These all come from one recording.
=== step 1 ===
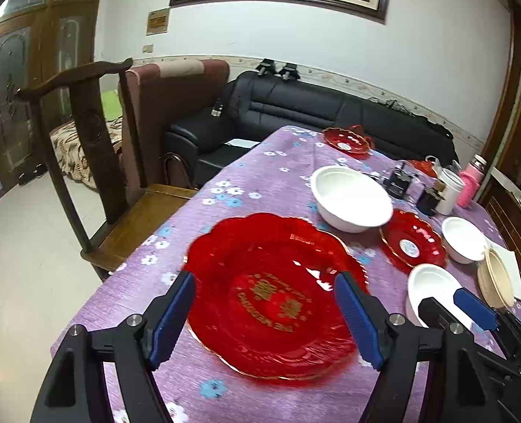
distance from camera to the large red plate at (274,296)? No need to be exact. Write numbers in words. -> Twenty-five centimetres.
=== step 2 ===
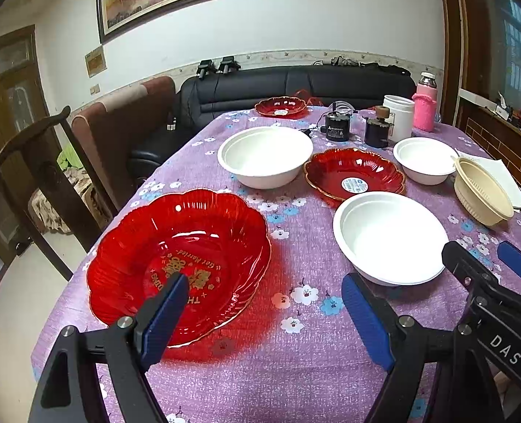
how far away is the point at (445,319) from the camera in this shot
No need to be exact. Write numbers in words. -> Fifteen centimetres.
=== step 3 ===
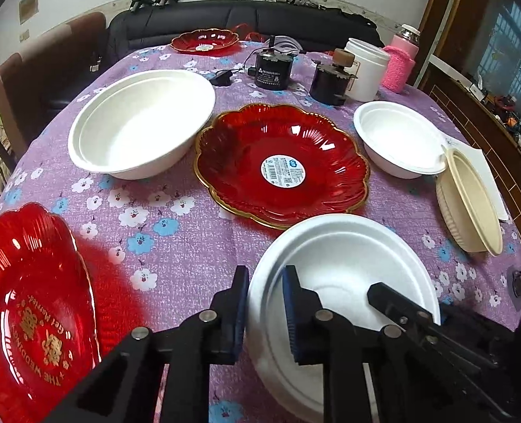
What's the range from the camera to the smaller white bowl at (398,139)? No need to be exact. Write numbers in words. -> Twenty-six centimetres.
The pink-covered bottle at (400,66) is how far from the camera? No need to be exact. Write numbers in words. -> Thirty-six centimetres.
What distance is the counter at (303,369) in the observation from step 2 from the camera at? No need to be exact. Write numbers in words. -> Fifteen centimetres.
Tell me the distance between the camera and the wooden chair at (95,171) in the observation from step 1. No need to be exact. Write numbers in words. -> Fifty-three centimetres.
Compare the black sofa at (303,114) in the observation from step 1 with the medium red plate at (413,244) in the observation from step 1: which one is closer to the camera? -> The medium red plate.
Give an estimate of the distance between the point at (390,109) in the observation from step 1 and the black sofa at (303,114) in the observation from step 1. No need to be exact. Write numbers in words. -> Sixty-seven centimetres.
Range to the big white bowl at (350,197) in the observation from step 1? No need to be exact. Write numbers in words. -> Forty-one centimetres.
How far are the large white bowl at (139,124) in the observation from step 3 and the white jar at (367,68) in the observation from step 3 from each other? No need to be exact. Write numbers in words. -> Thirty-six centimetres.
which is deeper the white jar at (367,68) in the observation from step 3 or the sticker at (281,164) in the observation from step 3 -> The white jar.
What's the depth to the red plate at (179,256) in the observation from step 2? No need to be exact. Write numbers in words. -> Twenty-six centimetres.
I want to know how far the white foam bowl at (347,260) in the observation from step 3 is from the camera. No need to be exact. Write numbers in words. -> Fifteen centimetres.
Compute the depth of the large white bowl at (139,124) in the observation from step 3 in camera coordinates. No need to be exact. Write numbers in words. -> Twenty-two centimetres.
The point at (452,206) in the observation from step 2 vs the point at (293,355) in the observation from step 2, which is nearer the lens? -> The point at (293,355) in the observation from step 2.
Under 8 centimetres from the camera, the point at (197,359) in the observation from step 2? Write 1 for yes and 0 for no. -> 0
